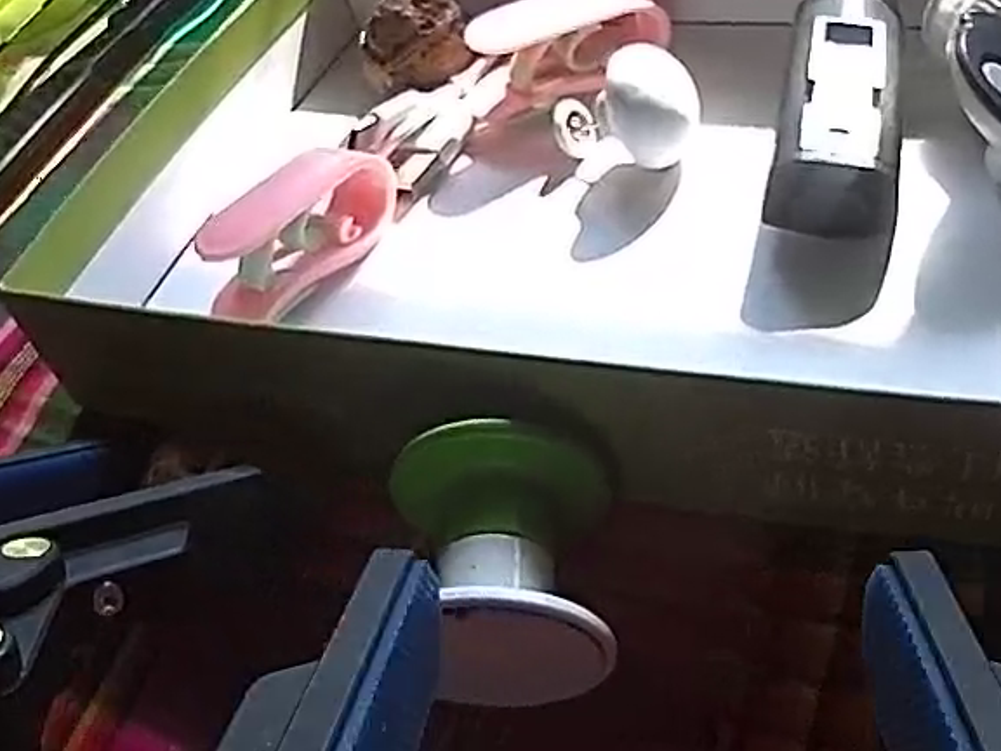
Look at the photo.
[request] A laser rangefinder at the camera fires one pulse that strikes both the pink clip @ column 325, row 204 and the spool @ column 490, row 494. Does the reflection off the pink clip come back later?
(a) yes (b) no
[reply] (a) yes
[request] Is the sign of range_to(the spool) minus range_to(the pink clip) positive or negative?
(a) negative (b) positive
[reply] (a) negative
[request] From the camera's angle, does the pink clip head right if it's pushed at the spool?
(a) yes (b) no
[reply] (a) yes
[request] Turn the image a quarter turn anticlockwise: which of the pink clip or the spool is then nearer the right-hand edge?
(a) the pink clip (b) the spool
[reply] (b) the spool
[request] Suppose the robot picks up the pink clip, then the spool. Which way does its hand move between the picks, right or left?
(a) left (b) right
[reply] (b) right
